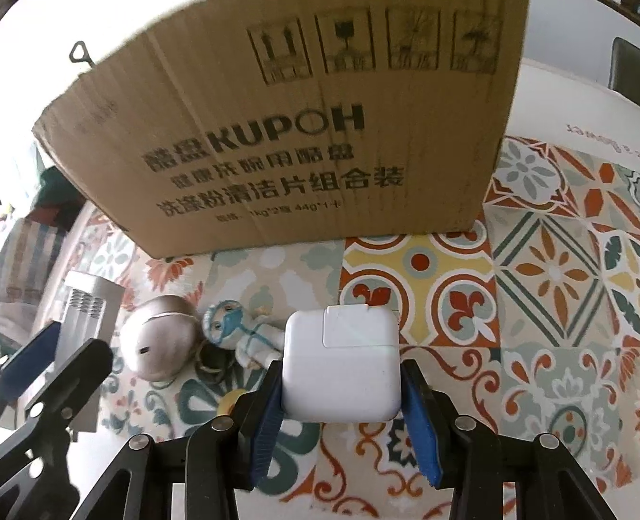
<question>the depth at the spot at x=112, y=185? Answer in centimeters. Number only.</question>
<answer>13.2</answer>
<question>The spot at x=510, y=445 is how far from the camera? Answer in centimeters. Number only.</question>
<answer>5.7</answer>
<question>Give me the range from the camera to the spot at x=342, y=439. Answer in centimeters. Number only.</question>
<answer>12.3</answer>
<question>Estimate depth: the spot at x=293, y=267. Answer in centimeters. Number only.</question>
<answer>18.1</answer>
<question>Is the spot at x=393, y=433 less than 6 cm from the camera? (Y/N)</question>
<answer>N.</answer>
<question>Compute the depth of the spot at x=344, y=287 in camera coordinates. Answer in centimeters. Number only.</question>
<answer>16.7</answer>
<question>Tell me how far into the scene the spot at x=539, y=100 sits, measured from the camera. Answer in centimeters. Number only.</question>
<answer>24.8</answer>
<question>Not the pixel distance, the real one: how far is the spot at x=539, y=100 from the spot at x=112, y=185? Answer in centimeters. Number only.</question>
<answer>43.1</answer>
